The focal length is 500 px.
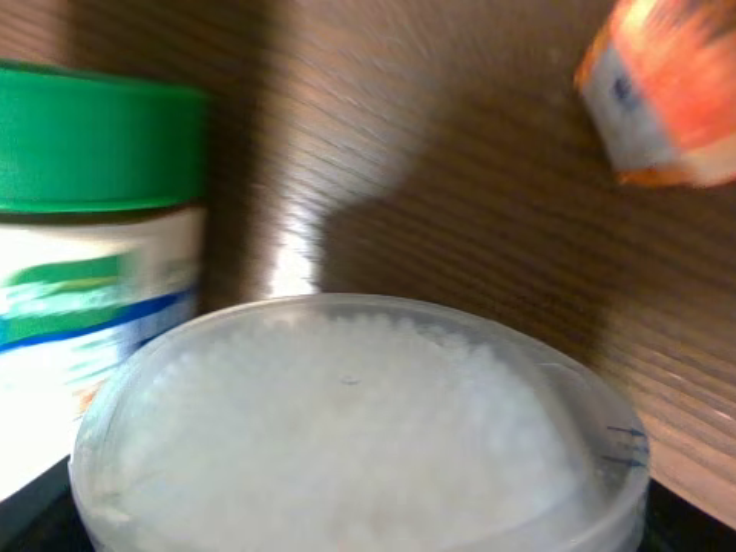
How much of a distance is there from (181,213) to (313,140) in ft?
0.122

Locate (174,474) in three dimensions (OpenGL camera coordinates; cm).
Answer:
(-2.7, -2.7, -6.6)

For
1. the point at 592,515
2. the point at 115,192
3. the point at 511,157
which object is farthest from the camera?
the point at 511,157

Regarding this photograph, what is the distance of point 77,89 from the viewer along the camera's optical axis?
0.078 m

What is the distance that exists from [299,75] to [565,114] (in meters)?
0.060

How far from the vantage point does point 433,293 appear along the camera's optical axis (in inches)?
4.92

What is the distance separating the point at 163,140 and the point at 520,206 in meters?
0.077

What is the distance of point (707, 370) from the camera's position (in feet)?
0.378

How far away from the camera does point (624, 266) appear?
11.3cm

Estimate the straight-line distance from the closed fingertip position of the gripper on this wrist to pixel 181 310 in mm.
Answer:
48

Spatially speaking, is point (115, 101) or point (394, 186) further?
point (394, 186)

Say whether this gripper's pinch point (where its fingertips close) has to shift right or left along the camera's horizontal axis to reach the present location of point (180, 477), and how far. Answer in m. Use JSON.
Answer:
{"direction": "left", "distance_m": 0.019}

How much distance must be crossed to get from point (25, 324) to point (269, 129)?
7.0 centimetres

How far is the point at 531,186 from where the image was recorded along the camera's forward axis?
113mm

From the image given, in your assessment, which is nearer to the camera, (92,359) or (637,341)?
(92,359)

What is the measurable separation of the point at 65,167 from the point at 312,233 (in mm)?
61

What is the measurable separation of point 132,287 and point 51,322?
1.5cm

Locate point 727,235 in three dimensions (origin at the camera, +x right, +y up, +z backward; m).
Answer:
(0.074, 0.008, -0.107)

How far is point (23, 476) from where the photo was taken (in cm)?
9.3

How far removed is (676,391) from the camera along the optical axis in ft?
0.388

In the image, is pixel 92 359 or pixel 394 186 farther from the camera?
pixel 394 186

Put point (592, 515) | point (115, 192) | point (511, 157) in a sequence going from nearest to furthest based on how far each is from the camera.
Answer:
1. point (592, 515)
2. point (115, 192)
3. point (511, 157)

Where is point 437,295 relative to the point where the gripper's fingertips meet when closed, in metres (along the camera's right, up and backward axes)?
(0.024, 0.030, -0.030)

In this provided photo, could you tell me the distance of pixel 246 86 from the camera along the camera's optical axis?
12.1 centimetres

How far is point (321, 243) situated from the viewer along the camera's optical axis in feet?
0.420

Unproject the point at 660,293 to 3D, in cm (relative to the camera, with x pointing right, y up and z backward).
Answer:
(6.4, -0.4, -11.3)

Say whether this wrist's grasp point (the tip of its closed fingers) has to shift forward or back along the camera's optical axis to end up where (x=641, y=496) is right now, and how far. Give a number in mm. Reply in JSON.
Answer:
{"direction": "back", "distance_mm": 30}
